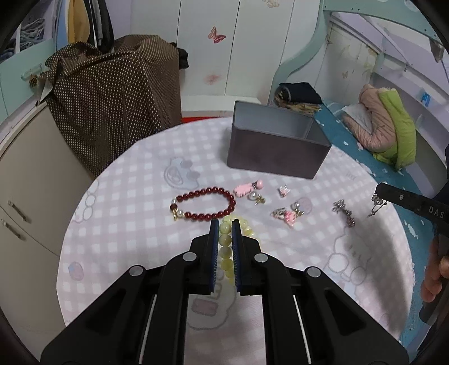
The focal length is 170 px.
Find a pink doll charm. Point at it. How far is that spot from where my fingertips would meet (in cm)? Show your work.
Where the fingertips would meet: at (224, 225), depth ~ 13.1 cm
Pink doll charm: at (245, 189), depth ~ 21.9 cm
Ahead = object depth - fingertip depth = 21.9 - 13.1 = 8.8 cm
Right of the fingertips ~ 2.7 cm
Down from the fingertips ~ -2.4 cm
Total distance = sqrt(ahead**2 + right**2 + down**2) = sqrt(8.8**2 + 2.7**2 + (-2.4)**2) = 9.5 cm
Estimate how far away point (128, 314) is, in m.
0.039
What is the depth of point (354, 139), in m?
0.999
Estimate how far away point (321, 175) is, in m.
0.261
